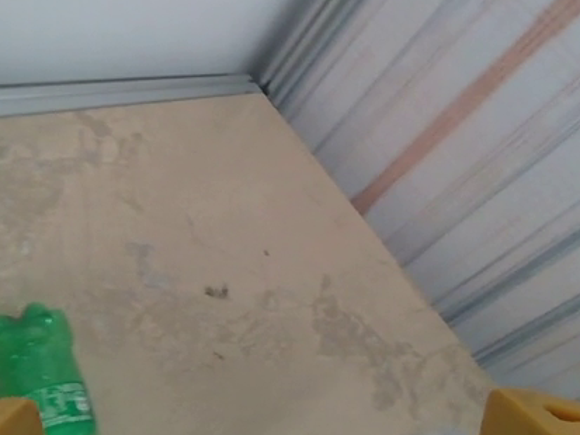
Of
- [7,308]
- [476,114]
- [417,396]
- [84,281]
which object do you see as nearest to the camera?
[7,308]

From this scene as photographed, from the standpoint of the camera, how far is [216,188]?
68.0 centimetres

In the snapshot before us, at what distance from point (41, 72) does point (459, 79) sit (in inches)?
21.85

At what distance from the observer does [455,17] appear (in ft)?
2.47

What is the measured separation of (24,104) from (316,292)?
39.9 centimetres

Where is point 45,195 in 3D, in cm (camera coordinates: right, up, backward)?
(-24.2, 2.2, -52.6)

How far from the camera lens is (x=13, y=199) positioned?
50.3 cm

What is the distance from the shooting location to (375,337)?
680 mm

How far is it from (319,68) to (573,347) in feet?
1.81

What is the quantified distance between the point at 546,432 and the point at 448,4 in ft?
2.52

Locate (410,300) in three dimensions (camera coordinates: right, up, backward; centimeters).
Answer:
(16.6, -11.5, -76.9)

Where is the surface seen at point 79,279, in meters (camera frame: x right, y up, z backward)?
(-0.194, -0.058, -0.493)

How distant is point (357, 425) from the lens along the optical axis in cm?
57.9

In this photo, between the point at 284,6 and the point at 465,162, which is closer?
the point at 465,162

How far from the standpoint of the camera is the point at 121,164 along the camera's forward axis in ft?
2.01

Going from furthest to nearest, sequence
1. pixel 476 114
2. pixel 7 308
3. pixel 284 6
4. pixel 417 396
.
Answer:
pixel 284 6 > pixel 476 114 > pixel 417 396 > pixel 7 308

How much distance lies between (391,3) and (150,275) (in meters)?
0.53

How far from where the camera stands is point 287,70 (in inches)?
36.33

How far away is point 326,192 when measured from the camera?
2.668 feet

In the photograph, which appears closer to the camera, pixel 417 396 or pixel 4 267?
pixel 4 267

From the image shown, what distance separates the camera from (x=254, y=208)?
0.70 metres

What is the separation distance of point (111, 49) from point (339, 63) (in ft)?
1.15

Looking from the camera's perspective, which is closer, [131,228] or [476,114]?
[131,228]
